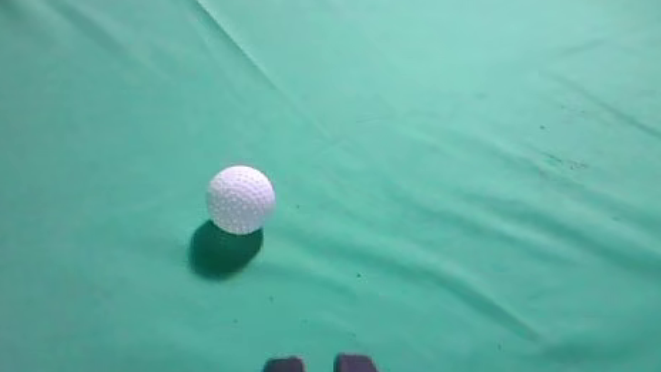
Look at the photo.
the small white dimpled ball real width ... 3.7cm
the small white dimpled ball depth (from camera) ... 38.6cm
